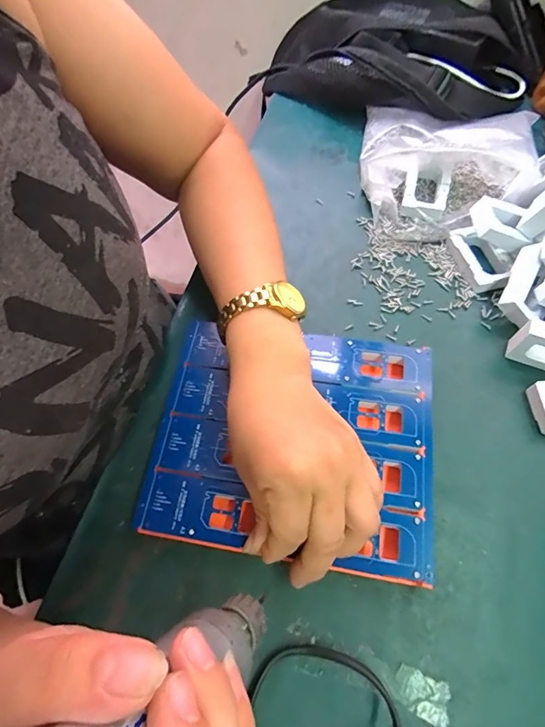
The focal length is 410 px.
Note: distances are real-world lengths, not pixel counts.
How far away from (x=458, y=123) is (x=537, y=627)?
444 millimetres

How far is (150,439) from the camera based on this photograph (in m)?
0.312

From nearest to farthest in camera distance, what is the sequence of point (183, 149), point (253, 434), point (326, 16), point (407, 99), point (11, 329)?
point (11, 329) < point (253, 434) < point (183, 149) < point (407, 99) < point (326, 16)

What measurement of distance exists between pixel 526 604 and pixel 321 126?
49.3 centimetres

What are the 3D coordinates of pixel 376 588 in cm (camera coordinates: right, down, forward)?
(6.6, 14.4, 26.1)

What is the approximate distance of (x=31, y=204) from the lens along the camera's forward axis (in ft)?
0.574

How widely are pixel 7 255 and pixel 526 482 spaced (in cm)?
33.9

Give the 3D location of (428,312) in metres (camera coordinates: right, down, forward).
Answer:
(0.134, -0.044, 0.355)

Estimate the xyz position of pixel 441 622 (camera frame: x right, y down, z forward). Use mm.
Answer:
(103, 159, 251)

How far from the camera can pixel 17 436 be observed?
0.174 meters

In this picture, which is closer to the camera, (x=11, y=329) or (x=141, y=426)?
(x=11, y=329)

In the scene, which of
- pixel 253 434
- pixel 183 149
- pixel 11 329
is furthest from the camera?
pixel 183 149

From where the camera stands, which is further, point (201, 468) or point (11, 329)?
point (201, 468)

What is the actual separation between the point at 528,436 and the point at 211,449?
0.234 meters

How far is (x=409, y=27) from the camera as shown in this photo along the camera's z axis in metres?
0.479

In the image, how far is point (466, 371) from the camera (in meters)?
0.331

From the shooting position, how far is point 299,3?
52.0cm

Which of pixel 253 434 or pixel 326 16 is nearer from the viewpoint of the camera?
pixel 253 434

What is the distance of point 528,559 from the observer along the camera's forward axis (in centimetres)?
26.5

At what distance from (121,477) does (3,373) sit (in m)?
0.153

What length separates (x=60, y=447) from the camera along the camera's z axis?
0.193 meters

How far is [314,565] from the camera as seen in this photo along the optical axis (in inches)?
8.88

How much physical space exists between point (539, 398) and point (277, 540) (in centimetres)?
22.0
